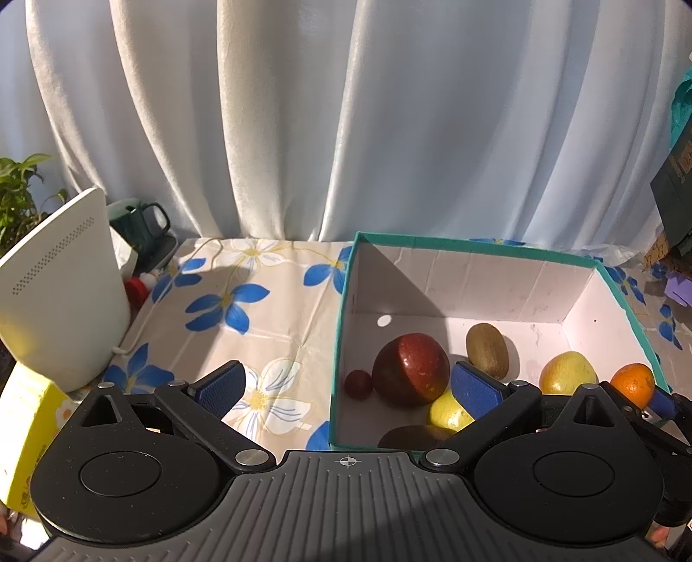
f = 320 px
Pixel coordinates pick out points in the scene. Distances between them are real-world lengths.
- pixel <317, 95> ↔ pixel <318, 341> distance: 0.283m
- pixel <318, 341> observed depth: 0.340m
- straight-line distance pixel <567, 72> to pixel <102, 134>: 0.683m
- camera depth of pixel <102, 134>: 0.347m
